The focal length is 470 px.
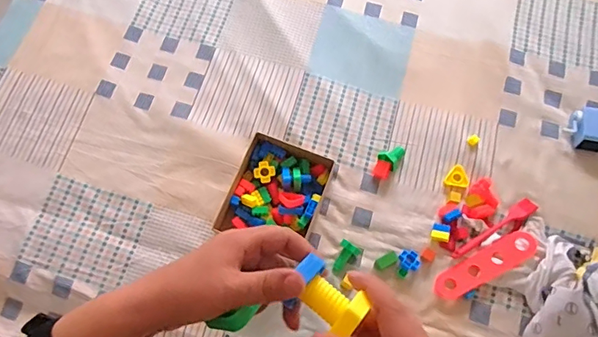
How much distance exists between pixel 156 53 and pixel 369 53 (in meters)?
0.478

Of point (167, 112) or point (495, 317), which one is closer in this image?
point (495, 317)

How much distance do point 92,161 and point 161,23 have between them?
0.353 m

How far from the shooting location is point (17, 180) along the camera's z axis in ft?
3.119

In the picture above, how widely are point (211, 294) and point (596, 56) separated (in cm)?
109.1

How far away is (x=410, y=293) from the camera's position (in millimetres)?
885

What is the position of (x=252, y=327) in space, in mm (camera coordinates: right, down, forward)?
(-84, 287, 857)

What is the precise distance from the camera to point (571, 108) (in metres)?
1.025

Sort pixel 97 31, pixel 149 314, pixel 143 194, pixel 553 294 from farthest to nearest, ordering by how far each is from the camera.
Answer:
pixel 97 31 > pixel 143 194 > pixel 553 294 > pixel 149 314

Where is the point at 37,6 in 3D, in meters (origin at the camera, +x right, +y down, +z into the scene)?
(-0.608, -0.378, 1.073)

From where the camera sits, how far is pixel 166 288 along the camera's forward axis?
1.074 feet

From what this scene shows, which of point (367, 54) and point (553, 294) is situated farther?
point (367, 54)

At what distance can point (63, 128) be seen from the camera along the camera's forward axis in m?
0.984

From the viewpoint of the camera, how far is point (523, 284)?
2.875 feet

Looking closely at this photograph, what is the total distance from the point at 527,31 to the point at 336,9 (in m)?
0.433

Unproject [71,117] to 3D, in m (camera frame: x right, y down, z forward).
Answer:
(-0.486, -0.110, 0.991)

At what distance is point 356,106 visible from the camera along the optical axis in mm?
1020

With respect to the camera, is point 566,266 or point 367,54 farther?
point 367,54

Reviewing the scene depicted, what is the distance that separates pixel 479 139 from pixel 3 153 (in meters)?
0.989

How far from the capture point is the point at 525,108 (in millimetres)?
1021

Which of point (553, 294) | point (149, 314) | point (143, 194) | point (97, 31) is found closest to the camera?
point (149, 314)

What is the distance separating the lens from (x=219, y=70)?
40.75 inches

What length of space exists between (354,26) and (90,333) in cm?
91.7
